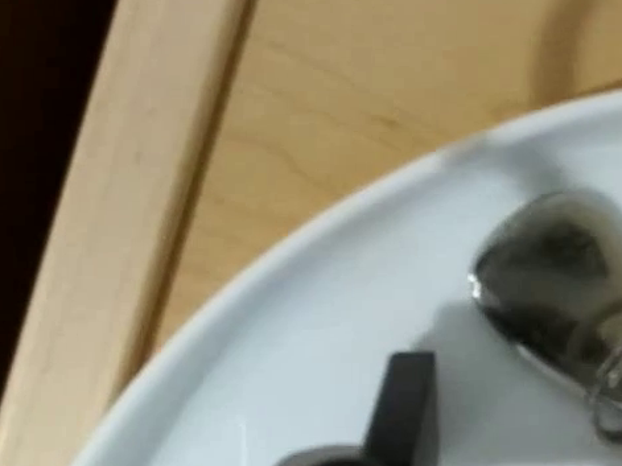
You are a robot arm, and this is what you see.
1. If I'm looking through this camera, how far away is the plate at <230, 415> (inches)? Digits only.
6.3
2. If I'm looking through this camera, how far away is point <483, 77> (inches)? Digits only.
6.4
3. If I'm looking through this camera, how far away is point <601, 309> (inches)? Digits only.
6.0
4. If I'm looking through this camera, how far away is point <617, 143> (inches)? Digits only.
5.9
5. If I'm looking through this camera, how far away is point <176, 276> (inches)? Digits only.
6.6
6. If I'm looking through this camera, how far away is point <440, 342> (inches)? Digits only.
6.2
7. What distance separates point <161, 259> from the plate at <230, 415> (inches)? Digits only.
1.1
